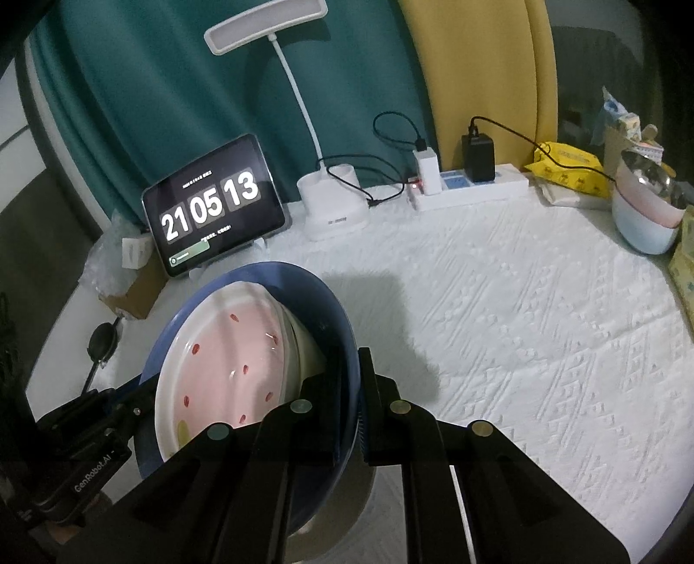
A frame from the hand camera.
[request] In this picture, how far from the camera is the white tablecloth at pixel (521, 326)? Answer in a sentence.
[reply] The camera is 20.7 centimeters from the white tablecloth at pixel (521, 326).
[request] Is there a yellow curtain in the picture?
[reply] Yes, there is.
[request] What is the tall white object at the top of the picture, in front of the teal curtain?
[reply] It is a white desk lamp.
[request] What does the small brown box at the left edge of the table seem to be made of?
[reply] It seems to be made of cardboard.
